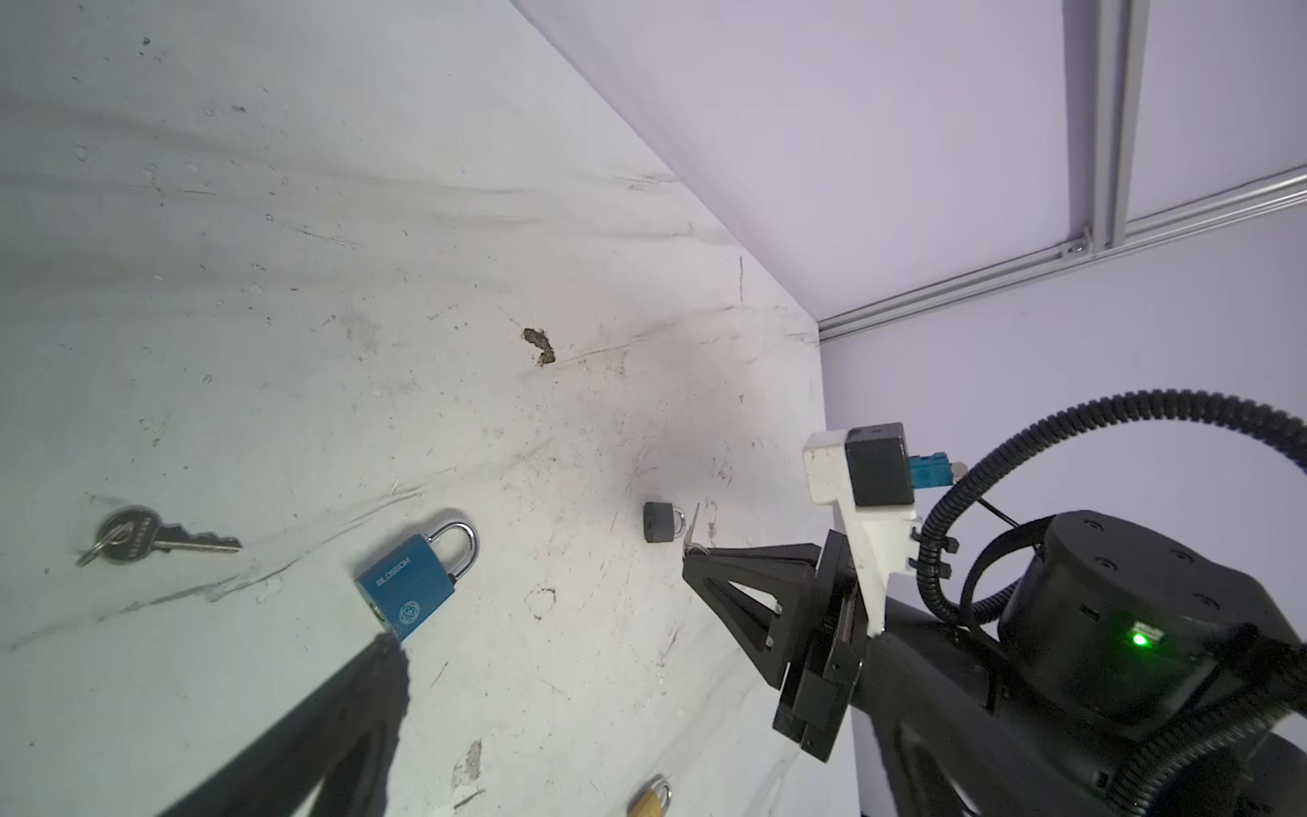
**Question:** The blue padlock would fall on which page of a book spread, left or right, if the image is printed mirrored?
**Answer:** right

**Question:** If the camera had to face away from the large key at (133, 534), which way would it rotate, left or right?
**Answer:** right

**Question:** Suppose the frame were flipped horizontally; would the large key at (133, 534) then be leftward of the blue padlock?
**Answer:** no

